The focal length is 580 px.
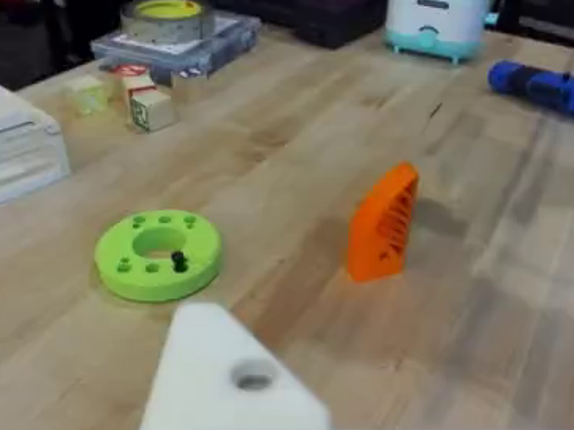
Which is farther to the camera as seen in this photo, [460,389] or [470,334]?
[470,334]

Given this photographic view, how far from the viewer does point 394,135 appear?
612mm

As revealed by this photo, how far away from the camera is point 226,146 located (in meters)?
0.584

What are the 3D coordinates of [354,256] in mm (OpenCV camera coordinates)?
(49, 30, 412)

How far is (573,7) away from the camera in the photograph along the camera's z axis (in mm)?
1549

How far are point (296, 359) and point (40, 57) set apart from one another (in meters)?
3.066

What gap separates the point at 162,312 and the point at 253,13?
1.957 ft

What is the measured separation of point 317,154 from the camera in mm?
576

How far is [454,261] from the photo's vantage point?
44.3 cm

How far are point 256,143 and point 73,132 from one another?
0.185m

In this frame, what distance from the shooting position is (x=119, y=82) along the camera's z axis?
652 mm

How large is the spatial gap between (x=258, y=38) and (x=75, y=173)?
400mm

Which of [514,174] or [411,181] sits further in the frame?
[514,174]

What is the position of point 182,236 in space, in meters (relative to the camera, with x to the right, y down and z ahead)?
(-0.078, 0.016, 0.439)

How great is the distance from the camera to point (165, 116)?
609 mm

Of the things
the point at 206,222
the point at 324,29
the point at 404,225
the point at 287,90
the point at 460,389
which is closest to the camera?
the point at 460,389

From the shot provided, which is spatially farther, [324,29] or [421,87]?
[324,29]

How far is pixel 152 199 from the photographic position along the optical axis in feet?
1.662

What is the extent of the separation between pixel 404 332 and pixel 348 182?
7.41 inches

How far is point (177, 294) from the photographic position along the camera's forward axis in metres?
0.402

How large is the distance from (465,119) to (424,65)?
0.536 feet

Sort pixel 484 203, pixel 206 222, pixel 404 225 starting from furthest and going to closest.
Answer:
pixel 484 203, pixel 206 222, pixel 404 225

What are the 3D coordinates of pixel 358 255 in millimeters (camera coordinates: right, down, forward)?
(51, 29, 409)
